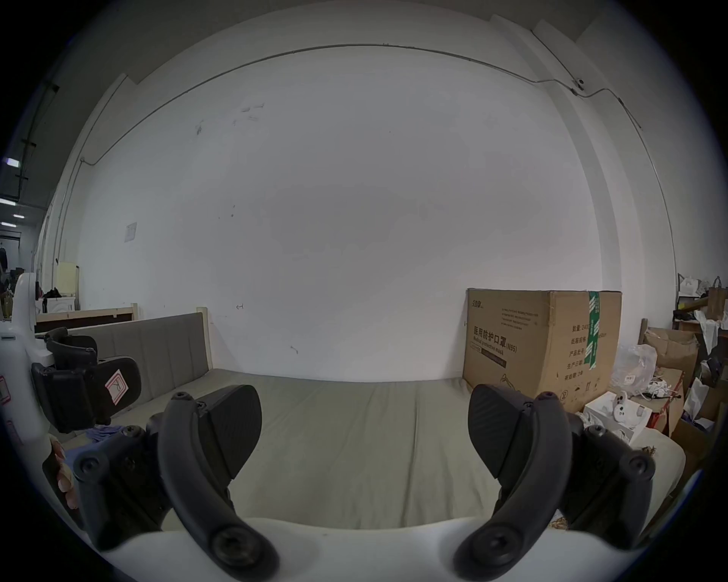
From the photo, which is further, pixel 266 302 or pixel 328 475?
pixel 266 302

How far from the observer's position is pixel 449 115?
104.5cm

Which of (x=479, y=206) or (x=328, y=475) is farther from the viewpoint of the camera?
(x=479, y=206)

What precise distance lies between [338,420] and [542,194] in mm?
1755

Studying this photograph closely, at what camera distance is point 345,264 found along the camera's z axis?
110.2cm

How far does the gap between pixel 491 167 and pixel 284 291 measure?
4.765 ft

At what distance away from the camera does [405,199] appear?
1084 mm

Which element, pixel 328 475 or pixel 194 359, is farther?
pixel 194 359

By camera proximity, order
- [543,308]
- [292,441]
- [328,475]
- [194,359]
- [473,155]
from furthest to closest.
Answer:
1. [473,155]
2. [194,359]
3. [292,441]
4. [543,308]
5. [328,475]

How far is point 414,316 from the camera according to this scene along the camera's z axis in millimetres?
1096

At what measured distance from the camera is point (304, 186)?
1.099 metres

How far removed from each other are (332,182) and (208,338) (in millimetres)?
1210

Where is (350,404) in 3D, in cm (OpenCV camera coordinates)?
(-5.5, 48.6, 83.8)

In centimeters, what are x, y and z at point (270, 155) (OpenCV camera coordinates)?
(-58.8, -85.0, 109.6)

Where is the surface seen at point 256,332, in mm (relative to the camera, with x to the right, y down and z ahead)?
(-608, 237, 1114)

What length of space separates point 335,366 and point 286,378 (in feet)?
0.967

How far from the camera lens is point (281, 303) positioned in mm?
1110

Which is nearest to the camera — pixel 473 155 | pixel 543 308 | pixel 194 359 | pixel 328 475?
pixel 328 475

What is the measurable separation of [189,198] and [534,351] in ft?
6.738

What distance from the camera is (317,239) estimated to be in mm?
1103

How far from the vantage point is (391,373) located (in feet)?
3.611

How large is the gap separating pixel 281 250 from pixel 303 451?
96.1cm

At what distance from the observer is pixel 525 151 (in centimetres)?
101.6
